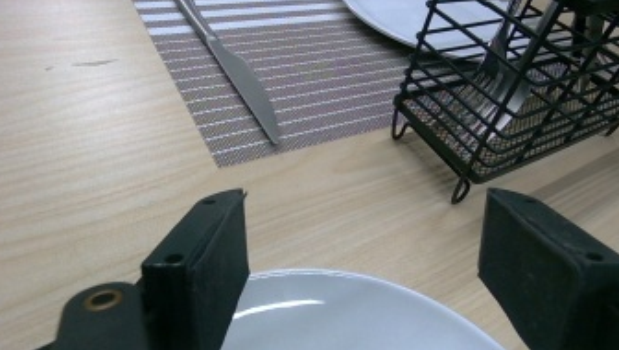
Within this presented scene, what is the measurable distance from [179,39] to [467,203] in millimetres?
246

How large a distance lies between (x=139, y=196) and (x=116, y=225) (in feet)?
0.066

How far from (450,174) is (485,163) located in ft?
0.168

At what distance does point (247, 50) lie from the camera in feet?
1.063

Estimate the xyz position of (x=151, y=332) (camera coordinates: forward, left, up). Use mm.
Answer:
(66, 26, -26)

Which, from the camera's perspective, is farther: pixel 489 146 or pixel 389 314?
pixel 489 146

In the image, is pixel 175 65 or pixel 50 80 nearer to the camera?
pixel 50 80

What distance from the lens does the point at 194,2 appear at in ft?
1.197

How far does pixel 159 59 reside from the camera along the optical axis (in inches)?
11.71

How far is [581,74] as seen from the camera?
191 mm

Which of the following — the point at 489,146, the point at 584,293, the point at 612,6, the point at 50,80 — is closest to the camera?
the point at 584,293

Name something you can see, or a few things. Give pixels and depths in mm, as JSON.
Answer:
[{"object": "table knife", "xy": [231, 59], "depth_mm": 304}]

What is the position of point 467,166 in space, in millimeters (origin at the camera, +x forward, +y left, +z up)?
(214, -87, 4)

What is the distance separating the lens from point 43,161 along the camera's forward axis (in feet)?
0.717

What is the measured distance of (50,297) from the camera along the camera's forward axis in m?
0.169

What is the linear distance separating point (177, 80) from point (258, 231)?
0.138 m

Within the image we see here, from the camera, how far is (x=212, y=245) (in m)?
0.077

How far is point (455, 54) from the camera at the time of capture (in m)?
0.354
